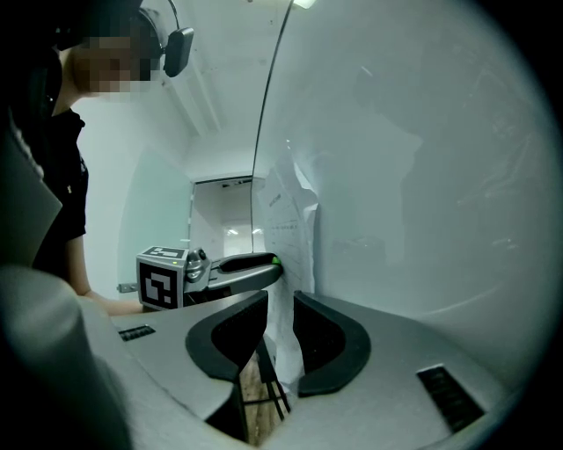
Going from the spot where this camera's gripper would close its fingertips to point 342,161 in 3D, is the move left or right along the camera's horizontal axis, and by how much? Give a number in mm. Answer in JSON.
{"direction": "right", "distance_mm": 43}

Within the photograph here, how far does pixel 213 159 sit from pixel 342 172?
2298 millimetres

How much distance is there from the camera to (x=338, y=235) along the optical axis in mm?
78

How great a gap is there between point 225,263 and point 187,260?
56mm

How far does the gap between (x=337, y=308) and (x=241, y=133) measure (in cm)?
261.3

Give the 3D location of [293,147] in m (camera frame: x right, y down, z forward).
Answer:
(0.014, -0.087, 0.139)

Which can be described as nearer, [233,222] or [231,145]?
[231,145]

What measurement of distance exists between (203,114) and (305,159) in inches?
108.15

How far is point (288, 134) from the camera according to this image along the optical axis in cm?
15.4

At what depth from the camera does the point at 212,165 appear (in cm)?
180.3

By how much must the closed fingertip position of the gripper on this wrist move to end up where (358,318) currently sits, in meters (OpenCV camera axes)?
(0.048, -0.002, -0.051)

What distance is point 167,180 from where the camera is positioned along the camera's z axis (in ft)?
4.06

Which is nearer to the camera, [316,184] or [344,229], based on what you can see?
[344,229]

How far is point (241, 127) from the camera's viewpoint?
2.02 metres

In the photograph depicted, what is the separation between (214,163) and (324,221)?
2.22 metres

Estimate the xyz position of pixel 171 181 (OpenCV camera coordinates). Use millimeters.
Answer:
(-1330, -508, 1306)

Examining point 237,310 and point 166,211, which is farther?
point 166,211

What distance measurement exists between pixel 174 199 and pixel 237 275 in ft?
5.78

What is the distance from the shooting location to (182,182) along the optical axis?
4.899 feet

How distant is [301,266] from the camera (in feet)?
0.40

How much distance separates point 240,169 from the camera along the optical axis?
5.898 feet

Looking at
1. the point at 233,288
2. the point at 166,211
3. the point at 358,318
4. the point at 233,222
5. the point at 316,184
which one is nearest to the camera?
the point at 358,318

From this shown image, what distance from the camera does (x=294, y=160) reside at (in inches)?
5.25

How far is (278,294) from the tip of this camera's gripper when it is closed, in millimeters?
120

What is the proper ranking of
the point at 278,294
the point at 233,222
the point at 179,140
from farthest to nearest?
the point at 233,222, the point at 179,140, the point at 278,294

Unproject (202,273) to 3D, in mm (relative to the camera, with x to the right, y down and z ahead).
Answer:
(-102, 66, 152)

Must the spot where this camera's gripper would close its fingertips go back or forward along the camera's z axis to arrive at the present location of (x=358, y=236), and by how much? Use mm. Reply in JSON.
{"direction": "back", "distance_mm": 44}
